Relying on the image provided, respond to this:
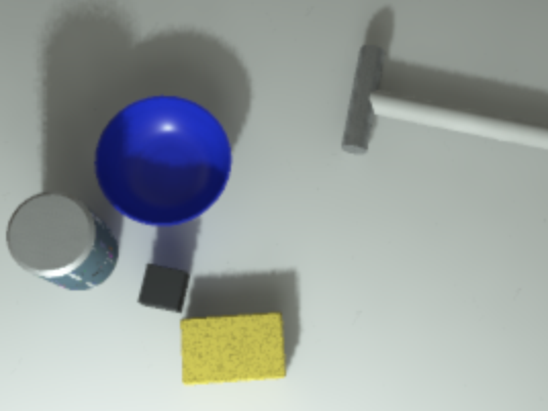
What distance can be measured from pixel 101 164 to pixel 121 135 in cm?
3.9

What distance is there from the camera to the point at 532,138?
0.773 m

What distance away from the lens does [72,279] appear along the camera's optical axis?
688 millimetres

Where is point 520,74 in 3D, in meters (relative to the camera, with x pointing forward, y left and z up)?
(0.813, -0.263, 0.140)

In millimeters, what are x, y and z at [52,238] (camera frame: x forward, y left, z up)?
(661, 186, -28)

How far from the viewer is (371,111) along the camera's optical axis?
779mm

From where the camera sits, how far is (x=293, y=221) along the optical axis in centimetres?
77.7

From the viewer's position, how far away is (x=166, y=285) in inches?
28.53

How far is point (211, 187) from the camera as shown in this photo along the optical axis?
768 millimetres

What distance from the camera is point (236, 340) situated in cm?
71.9

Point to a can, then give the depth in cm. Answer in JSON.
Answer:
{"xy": [62, 242], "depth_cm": 66.0}

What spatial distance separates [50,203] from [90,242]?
0.048 metres

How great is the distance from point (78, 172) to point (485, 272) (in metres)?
0.422

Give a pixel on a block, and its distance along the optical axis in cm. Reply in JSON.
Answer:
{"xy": [164, 287], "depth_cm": 72.4}

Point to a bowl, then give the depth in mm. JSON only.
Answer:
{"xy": [162, 160], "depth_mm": 787}

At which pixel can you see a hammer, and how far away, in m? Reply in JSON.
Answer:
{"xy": [463, 119], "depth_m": 0.775}

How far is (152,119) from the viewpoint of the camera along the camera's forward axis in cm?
78.0
